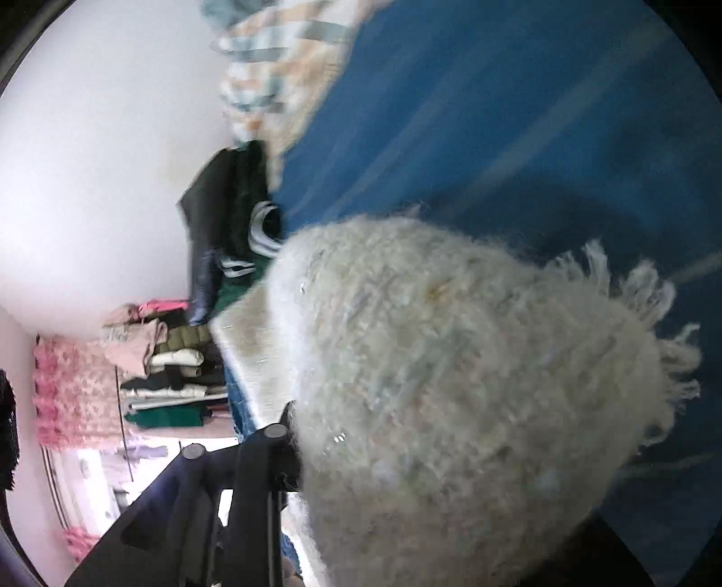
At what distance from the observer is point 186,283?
4.495ft

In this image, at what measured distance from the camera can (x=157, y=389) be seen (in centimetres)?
131.0

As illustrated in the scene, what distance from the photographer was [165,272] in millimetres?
1216

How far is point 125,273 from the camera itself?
1091 mm

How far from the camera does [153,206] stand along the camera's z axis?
84.2cm

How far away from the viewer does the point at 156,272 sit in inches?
46.74

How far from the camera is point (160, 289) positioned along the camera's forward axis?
1.318 meters

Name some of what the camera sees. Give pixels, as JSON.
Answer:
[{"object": "pale wall", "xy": [99, 158]}, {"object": "fringe", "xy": [680, 356]}]
